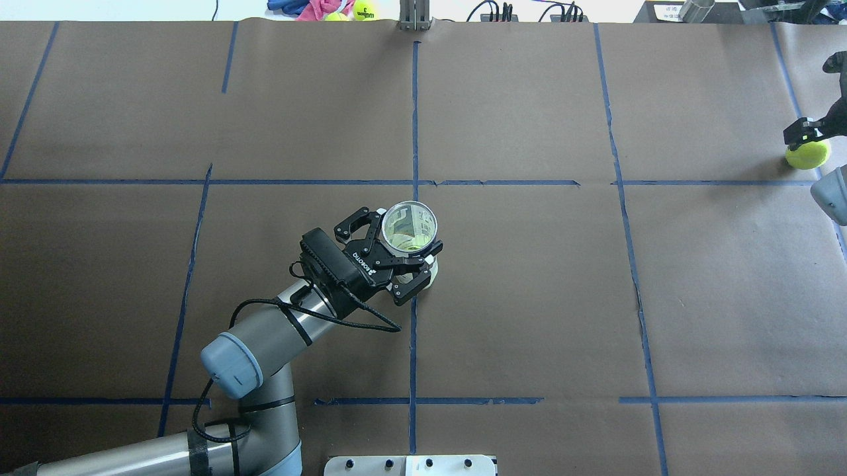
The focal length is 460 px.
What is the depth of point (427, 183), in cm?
90.0
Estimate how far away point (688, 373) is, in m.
0.78
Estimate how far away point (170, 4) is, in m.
1.20
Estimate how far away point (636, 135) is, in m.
0.94
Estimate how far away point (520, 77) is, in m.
0.99
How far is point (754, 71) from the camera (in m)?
0.99
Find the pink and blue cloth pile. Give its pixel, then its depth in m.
(304, 10), 1.165 m
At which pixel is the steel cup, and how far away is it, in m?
(692, 11), 1.079 m
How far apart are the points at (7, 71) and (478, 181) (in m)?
1.02
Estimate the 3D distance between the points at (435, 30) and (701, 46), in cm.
58.8
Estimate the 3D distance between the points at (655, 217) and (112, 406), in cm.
99.6
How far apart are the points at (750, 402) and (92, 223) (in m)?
1.19
